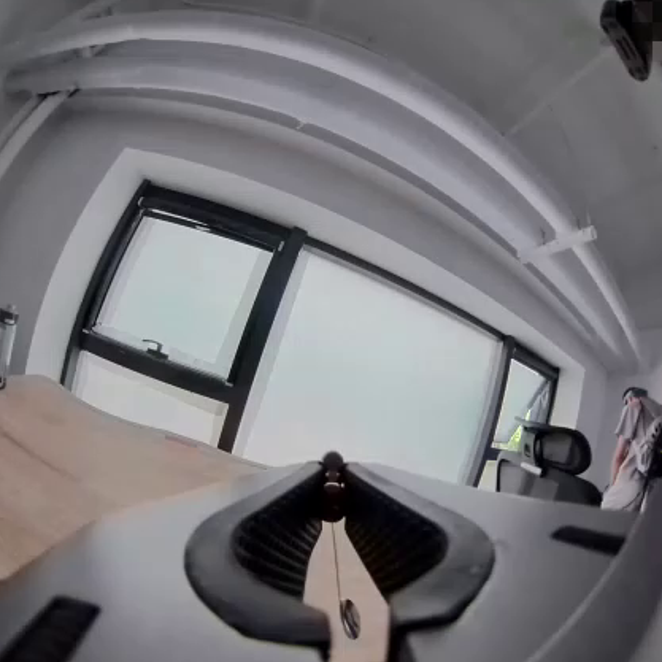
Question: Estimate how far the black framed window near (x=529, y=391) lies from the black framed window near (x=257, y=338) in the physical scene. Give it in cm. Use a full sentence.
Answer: As the crow flies, the black framed window near (x=257, y=338) to the black framed window near (x=529, y=391) is 234.5 centimeters.

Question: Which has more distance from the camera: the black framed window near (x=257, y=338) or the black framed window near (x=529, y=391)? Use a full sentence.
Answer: Depth comparison of the black framed window near (x=529, y=391) and the black framed window near (x=257, y=338): the farther is the black framed window near (x=529, y=391).

